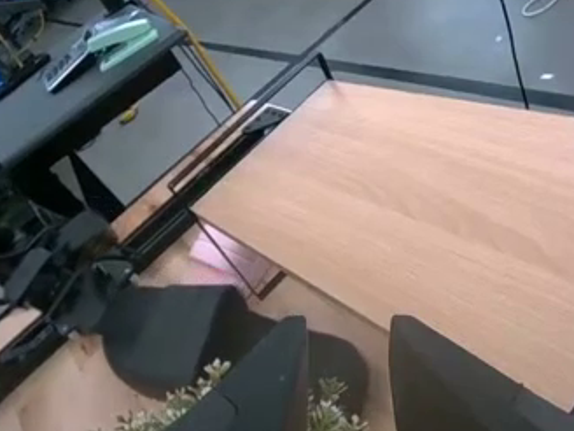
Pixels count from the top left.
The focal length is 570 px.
Prompt: Can you tell me whether the spot at <252, 55> or the spot at <494, 44> is closer to the camera? Reply in plain English.
Response: Between the spot at <494, 44> and the spot at <252, 55>, the nearer to the camera turns out to be the spot at <494, 44>.

Prompt: Depth ordering question: the spot at <538, 183> in front of the spot at <130, 176> relative to the camera? (Y/N)
Response: Y

Prompt: I need to know: is the spot at <459, 4> over 6 meters from the camera? (Y/N)
Response: N

Prompt: Identify whichever of the spot at <331, 347> and the spot at <408, 30> lies farther from the camera. Reply in plain English.
Response: Between the spot at <331, 347> and the spot at <408, 30>, the one lying at greater depth is the spot at <408, 30>.

